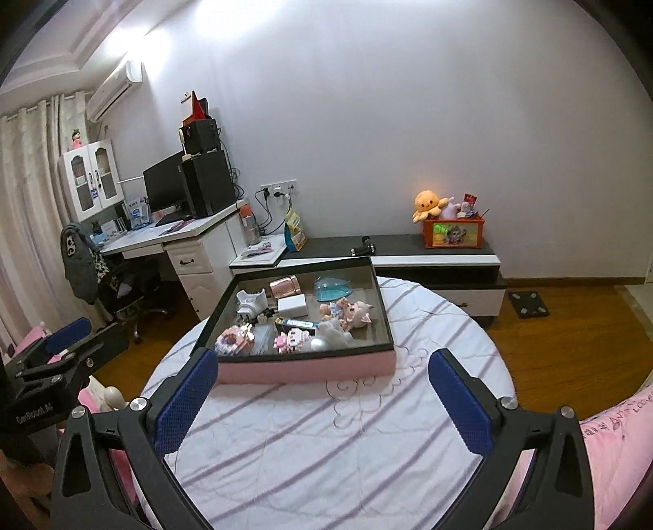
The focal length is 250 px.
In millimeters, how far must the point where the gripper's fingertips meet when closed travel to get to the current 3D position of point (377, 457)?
178

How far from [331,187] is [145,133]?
166.9 cm

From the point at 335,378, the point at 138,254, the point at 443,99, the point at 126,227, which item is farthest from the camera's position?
the point at 126,227

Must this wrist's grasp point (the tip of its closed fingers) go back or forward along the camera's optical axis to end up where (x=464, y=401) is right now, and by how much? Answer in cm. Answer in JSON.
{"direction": "back", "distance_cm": 5.8}

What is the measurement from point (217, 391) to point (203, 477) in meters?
0.138

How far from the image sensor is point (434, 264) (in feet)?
3.637

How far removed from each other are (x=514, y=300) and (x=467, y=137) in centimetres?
103.9

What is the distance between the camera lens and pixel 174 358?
1.263ft

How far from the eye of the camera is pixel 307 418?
0.270 meters

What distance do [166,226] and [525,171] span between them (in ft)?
7.679

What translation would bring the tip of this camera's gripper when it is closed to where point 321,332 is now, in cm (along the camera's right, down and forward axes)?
(-0.1, 3.4, 20.5)

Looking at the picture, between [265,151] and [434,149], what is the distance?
3.259 feet

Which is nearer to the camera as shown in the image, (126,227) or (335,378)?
(335,378)

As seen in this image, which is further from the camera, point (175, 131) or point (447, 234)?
point (175, 131)

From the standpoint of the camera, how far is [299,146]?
1326 millimetres

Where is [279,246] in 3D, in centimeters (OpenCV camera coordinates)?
(-25.0, -19.5, 146.9)

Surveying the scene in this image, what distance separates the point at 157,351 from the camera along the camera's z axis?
4.814 ft

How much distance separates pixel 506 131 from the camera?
3.088ft

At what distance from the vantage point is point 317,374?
0.306 metres

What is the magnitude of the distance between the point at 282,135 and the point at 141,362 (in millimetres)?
1779

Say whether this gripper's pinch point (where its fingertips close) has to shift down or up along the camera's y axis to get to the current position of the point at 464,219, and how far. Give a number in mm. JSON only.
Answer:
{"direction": "up", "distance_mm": 340}

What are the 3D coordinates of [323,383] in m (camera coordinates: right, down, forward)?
(0.002, 0.137, 0.313)

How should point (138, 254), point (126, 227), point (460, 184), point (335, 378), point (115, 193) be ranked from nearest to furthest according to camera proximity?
1. point (335, 378)
2. point (460, 184)
3. point (138, 254)
4. point (115, 193)
5. point (126, 227)

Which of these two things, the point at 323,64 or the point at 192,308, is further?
the point at 192,308

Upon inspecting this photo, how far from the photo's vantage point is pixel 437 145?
3.716 feet

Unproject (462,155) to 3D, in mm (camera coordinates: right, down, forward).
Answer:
(783, -694, 1114)

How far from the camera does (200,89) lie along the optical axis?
3.938 ft
